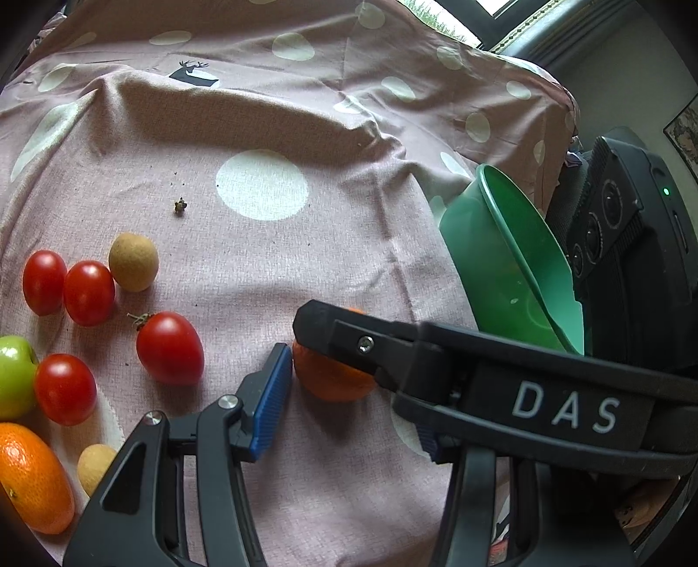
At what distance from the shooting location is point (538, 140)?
0.442 meters

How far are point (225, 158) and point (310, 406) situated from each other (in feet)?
0.549

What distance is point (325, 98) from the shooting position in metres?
0.274

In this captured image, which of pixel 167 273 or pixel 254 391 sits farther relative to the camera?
pixel 167 273

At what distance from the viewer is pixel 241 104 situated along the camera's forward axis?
0.154 m

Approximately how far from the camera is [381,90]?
0.341m

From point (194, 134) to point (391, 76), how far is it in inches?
15.32

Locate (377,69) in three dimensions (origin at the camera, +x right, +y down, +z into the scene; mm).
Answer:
(47, -373, 348)

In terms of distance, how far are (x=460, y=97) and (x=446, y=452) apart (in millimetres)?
607

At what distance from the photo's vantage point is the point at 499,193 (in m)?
0.250

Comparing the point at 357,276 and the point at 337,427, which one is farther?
the point at 357,276

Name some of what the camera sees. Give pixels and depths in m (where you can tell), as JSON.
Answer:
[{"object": "cloth", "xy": [306, 262], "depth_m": 0.155}, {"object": "bowl", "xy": [515, 262], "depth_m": 0.140}, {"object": "green fruit", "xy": [13, 375]}, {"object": "small dry stem", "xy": [180, 205], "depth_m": 0.124}]

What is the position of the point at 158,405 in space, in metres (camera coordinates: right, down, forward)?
(-0.080, 0.050, 0.083)

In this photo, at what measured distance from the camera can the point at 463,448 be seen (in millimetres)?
60

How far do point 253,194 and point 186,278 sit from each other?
0.074 m

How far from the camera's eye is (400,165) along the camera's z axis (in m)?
0.203

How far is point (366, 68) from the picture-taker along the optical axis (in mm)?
334

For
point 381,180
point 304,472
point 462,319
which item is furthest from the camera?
point 381,180
